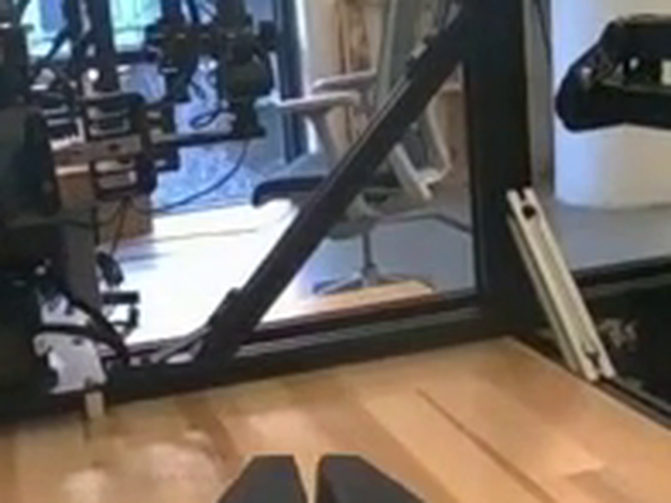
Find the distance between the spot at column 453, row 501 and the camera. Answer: Approx. 57.2 centimeters
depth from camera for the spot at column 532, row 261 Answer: Approx. 79.0 centimeters
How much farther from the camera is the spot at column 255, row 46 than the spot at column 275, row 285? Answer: Approx. 134.3 centimeters
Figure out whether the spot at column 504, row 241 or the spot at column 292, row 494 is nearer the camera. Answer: The spot at column 292, row 494
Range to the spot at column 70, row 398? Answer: Approx. 74.1 centimeters
